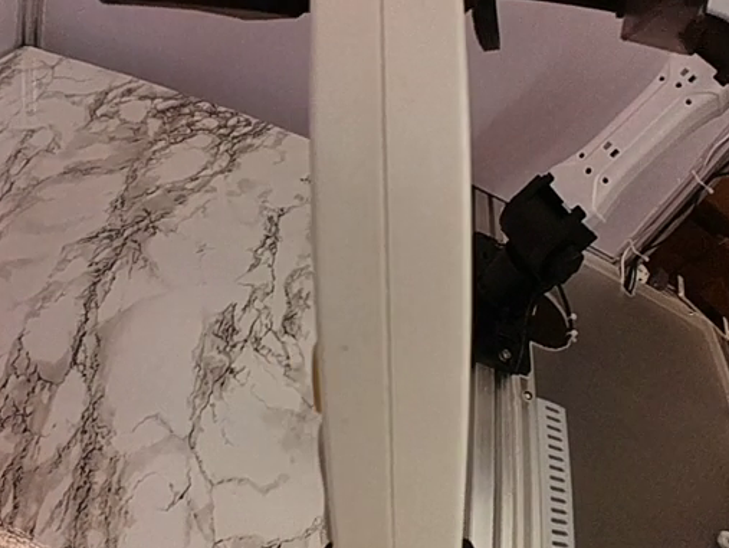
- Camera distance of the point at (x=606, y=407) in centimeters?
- Estimated at 48.2 cm.
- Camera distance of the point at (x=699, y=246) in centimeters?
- Estimated at 182.3 cm.
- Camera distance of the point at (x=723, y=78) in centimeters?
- Estimated at 32.2 cm.
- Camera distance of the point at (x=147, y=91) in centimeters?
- Estimated at 57.3 cm.
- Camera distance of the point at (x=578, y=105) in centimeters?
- Estimated at 58.2 cm.
